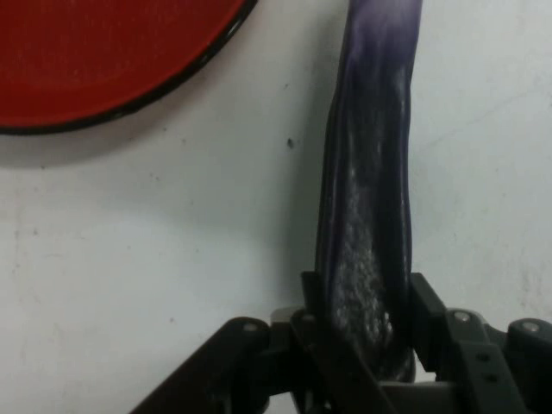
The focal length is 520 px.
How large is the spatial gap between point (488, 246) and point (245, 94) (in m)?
0.125

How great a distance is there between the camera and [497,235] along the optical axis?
0.744 ft

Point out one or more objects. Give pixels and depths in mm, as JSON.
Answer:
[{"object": "eggplant", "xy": [368, 216], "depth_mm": 178}]

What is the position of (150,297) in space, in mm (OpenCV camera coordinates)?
(-57, 41, 236)

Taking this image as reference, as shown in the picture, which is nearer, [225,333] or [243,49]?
[225,333]

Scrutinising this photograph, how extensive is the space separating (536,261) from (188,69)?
16.8 cm

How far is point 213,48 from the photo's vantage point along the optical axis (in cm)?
21.3

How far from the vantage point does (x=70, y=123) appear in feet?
0.691

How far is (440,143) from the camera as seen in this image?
0.745 ft

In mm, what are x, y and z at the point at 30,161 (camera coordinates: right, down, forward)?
(-111, -20, 238)

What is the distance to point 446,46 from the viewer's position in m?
0.226

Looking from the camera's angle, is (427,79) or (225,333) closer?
(225,333)

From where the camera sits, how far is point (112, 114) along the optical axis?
0.700 feet

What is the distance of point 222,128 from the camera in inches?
9.14

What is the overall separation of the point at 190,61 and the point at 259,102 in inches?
1.40

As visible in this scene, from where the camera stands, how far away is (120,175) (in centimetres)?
23.5

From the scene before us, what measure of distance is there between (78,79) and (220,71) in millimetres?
61
